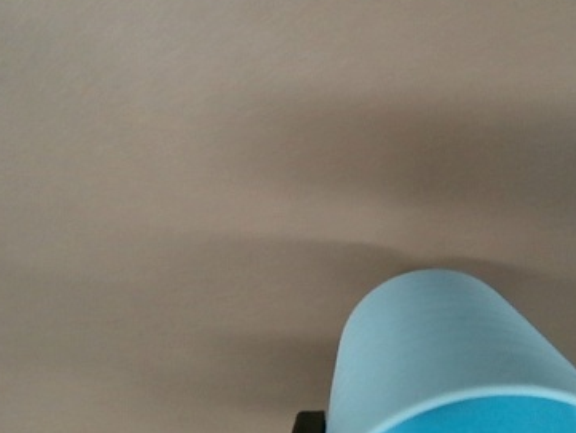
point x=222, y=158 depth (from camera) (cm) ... 21
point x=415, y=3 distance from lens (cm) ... 20
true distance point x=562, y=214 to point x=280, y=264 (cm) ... 10
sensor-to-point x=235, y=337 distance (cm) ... 22
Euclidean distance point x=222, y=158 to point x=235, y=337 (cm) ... 6
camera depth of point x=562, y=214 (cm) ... 20
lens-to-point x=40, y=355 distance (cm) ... 23
